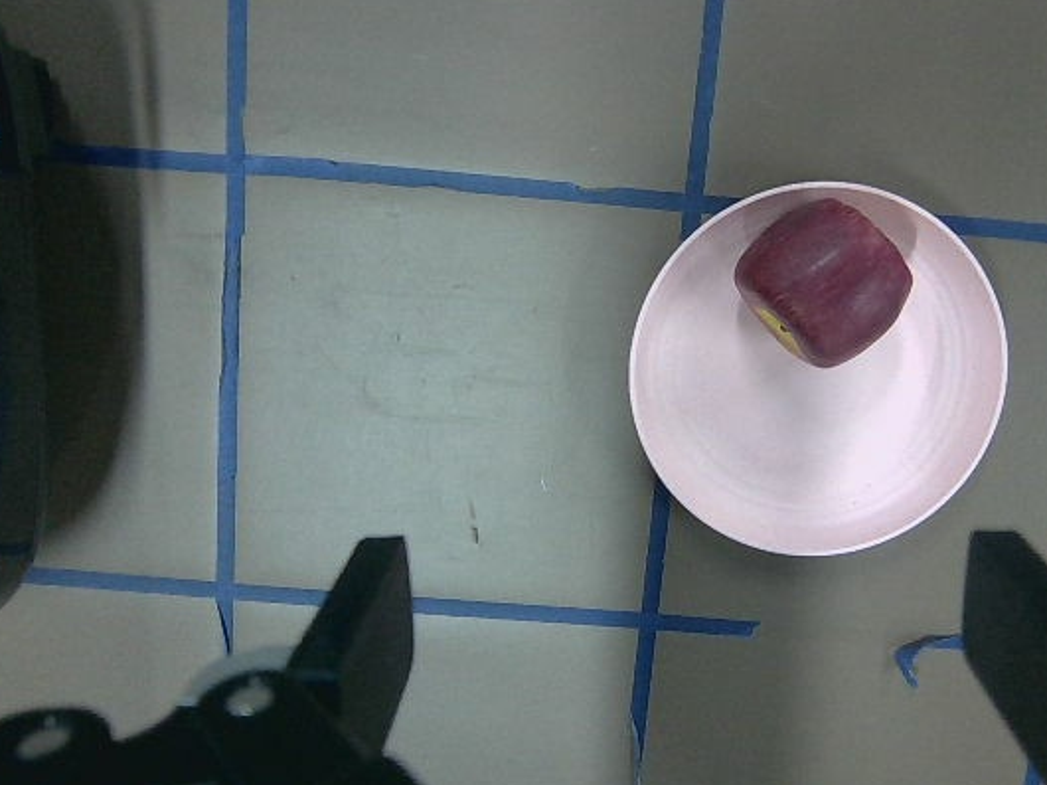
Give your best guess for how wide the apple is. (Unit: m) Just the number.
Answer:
0.073
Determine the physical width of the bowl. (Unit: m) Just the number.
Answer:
0.197
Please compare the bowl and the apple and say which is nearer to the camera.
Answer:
apple
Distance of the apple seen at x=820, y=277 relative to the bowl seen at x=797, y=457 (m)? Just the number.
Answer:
0.129
